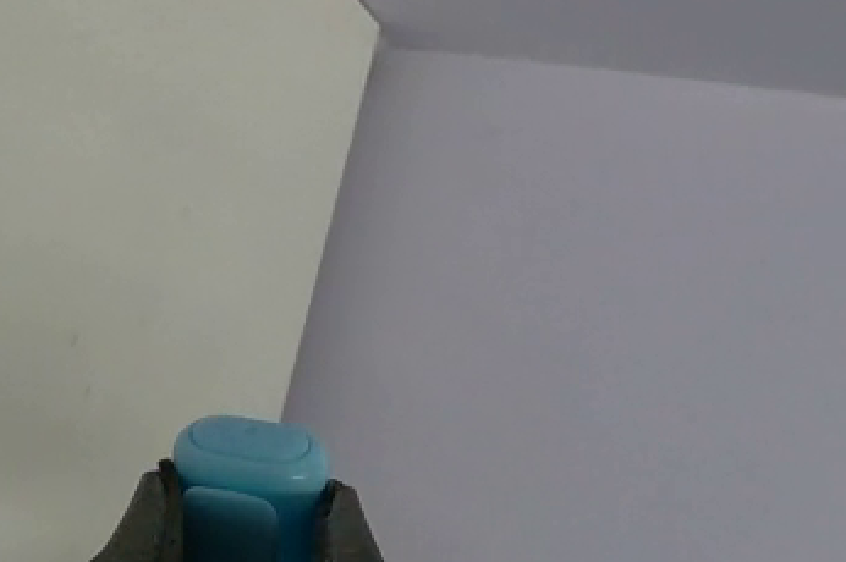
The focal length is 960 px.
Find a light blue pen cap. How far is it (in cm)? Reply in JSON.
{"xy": [253, 475], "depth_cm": 13.3}
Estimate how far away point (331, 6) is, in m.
0.699
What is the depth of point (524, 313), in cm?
76.7
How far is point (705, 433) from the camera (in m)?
0.711
